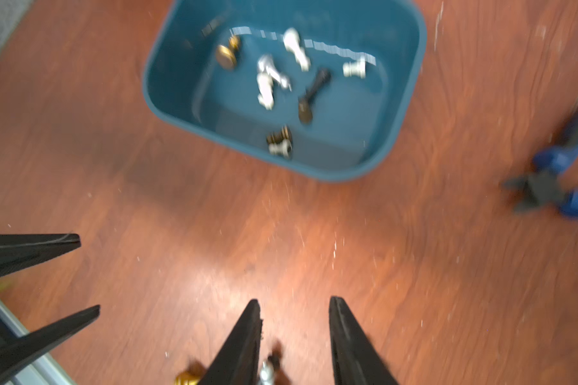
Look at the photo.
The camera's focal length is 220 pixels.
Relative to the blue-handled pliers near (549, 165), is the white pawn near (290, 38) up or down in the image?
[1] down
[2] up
2
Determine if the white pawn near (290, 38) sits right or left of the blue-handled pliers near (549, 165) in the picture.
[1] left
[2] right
1
